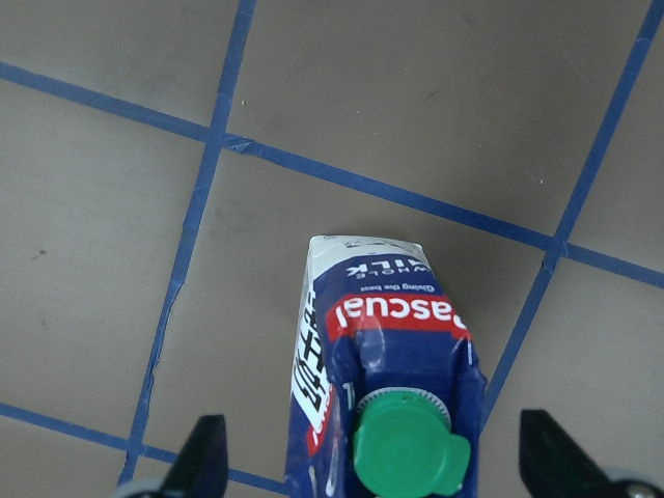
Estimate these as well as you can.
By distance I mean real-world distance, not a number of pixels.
Can you measure the point at (x=330, y=40) to the point at (x=36, y=79)? 18.3 cm
Compare the depth of the point at (x=239, y=323) and the point at (x=330, y=40); which is closer to the camera? the point at (x=330, y=40)
What's the distance to the point at (x=36, y=79) from the camera position? 29.6 cm
the point at (x=587, y=415) further than 80 cm from cam
Answer yes or no. no
Tell me how far into the scene the point at (x=229, y=316) sits, measured from the camera. 33.2 cm
